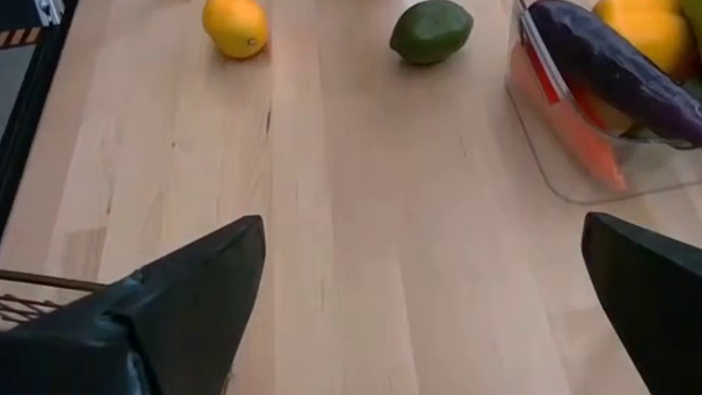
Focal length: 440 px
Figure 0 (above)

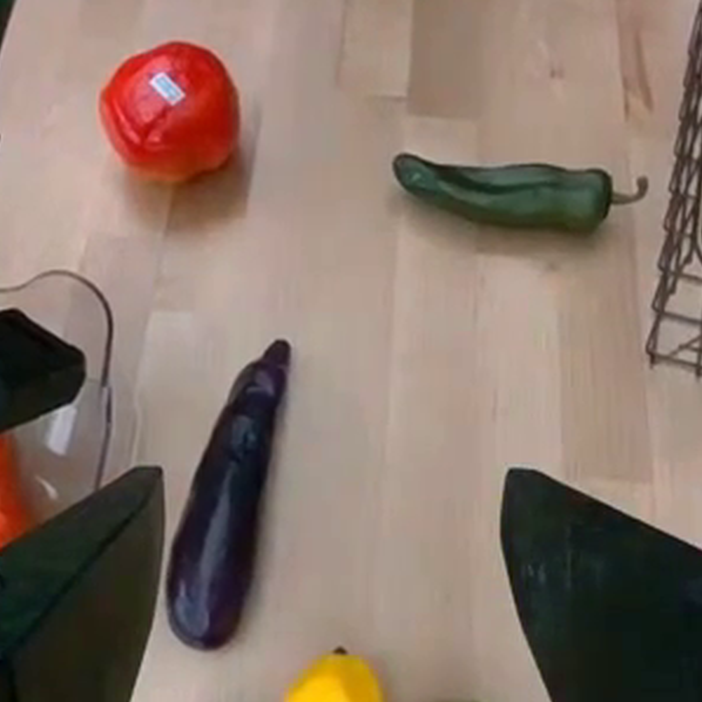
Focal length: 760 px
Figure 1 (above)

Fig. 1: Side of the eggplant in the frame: left.
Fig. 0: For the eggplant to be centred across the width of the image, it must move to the left.
